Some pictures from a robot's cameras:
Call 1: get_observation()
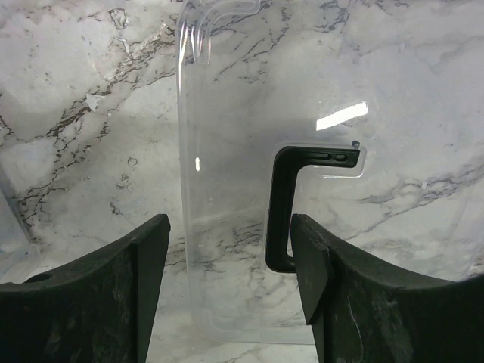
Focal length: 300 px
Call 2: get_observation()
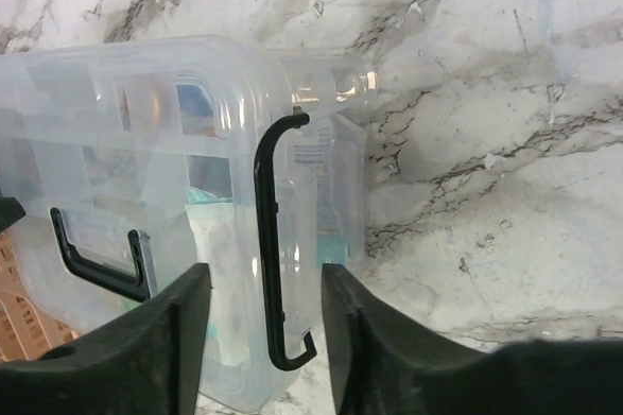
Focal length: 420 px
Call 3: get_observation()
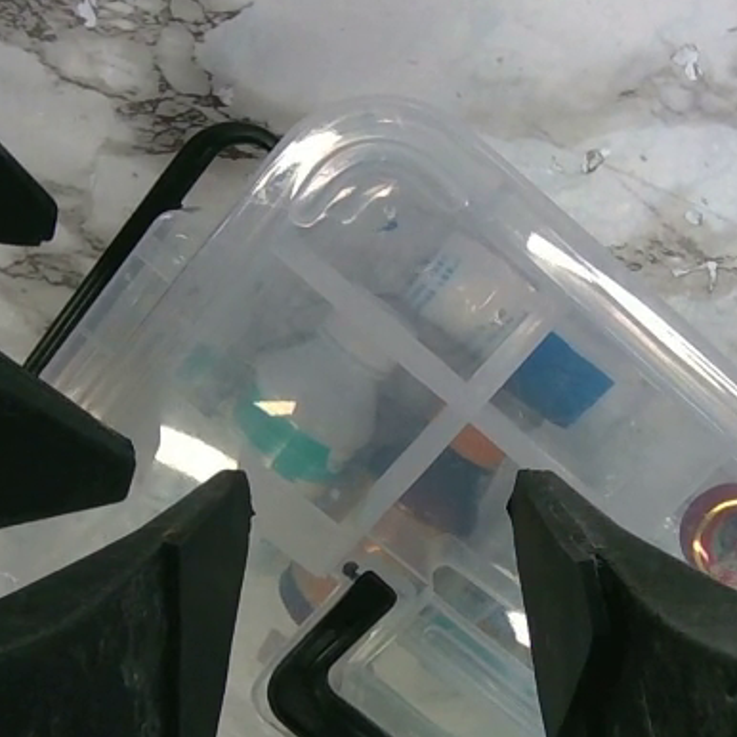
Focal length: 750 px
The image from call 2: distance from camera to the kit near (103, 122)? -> That's 184 mm.
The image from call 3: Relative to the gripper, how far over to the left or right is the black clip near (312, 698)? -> Roughly 16 mm to the left.
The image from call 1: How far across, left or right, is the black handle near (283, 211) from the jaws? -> Best guess: 31 mm to the right.
